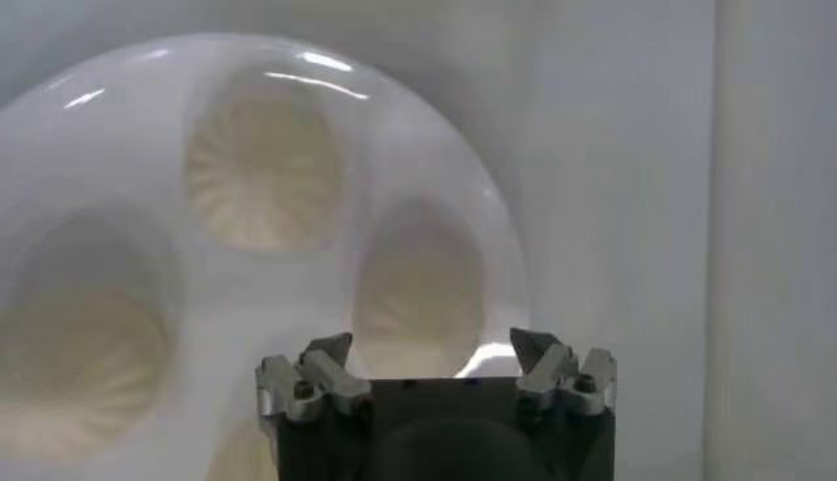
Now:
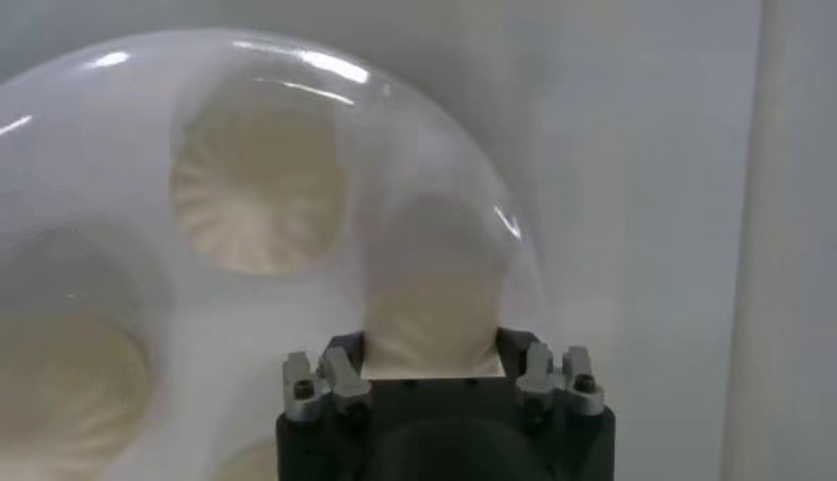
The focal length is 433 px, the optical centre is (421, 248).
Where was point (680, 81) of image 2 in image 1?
[639, 75]
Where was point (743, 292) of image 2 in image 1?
[709, 266]
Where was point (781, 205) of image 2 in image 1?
[738, 185]
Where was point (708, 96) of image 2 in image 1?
[665, 87]
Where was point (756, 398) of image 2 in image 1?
[728, 365]
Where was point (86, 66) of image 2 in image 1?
[112, 71]
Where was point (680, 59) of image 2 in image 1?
[638, 55]
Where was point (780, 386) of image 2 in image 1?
[749, 354]
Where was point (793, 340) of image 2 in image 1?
[758, 310]
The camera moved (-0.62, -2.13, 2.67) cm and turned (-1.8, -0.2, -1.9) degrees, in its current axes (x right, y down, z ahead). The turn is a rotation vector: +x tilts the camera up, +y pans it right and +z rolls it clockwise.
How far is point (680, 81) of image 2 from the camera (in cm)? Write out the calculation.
Match in image 1: (639, 75)
Lens distortion: small
Without the rotation = (639, 75) rotated by (1.8, 0.2, 1.9) degrees = (650, 66)
Parallax in x = 650 - 680 = -30 px
Pixels from centre = 650 - 421 = 229 px
Depth = (focal length × move right - pixels from centre × move ahead) / parallax = (433 × (-0.62) - 229 × 2.67) / (-30) = (-268.46 - 611.43) / (-30) = -879.89 / (-30) = 29.3 cm
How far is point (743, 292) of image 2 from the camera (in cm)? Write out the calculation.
Match in image 1: (709, 266)
Lens distortion: small
Without the rotation = (709, 266) rotated by (1.8, 0.2, 1.9) degrees = (710, 262)
Parallax in x = 710 - 743 = -33 px
Pixels from centre = 710 - 421 = 289 px
Depth = (focal length × move right - pixels from centre × move ahead) / parallax = (433 × (-0.62) - 289 × 2.67) / (-33) = (-268.46 - 771.63) / (-33) = -1040.09 / (-33) = 31.5 cm
